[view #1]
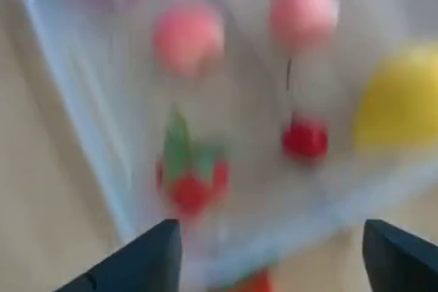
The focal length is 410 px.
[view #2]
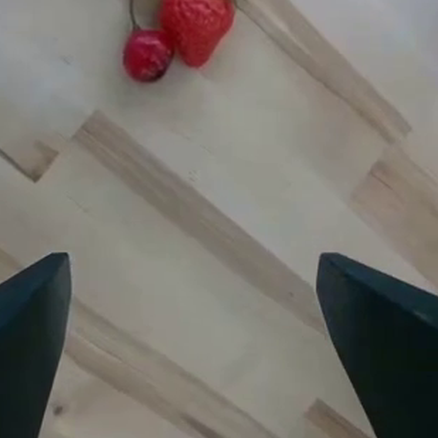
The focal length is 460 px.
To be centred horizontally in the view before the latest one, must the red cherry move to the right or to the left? left
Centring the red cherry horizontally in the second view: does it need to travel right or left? right
